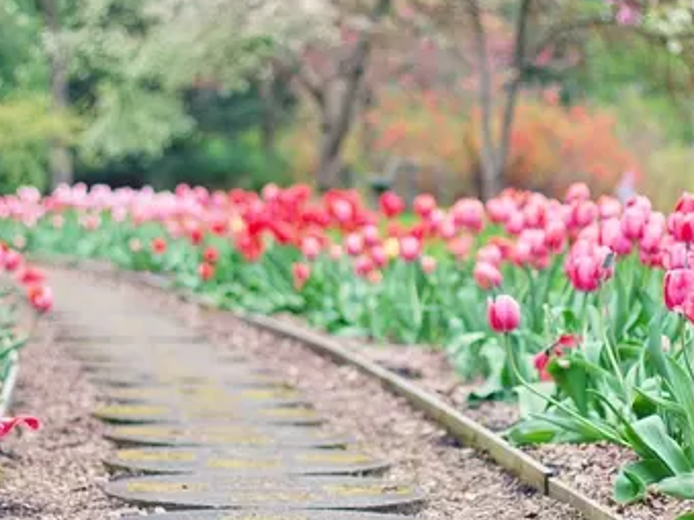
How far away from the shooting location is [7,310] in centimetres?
1515

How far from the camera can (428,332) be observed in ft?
43.0

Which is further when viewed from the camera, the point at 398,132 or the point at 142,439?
the point at 398,132

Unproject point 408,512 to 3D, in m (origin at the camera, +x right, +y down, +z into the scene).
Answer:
(0.24, 0.97, 7.14)

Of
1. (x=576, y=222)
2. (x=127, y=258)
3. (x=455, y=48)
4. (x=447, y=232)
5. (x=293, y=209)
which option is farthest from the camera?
(x=455, y=48)

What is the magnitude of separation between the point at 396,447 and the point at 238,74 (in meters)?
27.0

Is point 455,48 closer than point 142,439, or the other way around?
point 142,439

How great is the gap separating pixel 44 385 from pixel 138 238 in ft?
37.8

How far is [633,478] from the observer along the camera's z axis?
6.64 metres

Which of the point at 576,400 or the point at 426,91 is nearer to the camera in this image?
the point at 576,400

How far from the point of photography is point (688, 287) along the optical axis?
5.92 metres

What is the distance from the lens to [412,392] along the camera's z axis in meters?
10.3

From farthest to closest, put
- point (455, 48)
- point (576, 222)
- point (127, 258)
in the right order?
point (455, 48), point (127, 258), point (576, 222)

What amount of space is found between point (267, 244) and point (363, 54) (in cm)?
1678

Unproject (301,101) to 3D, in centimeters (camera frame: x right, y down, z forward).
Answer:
(-105, -370, 4376)

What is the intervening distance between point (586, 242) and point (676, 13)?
43.5 feet

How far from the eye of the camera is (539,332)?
31.4 feet

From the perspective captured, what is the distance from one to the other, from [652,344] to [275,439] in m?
2.33

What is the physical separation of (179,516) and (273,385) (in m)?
4.79

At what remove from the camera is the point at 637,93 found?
40790mm

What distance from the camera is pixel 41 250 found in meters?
27.5

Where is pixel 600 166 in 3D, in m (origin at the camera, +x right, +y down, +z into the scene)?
(4.66, -1.71, 34.20)

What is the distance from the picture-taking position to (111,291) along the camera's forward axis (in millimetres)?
20288
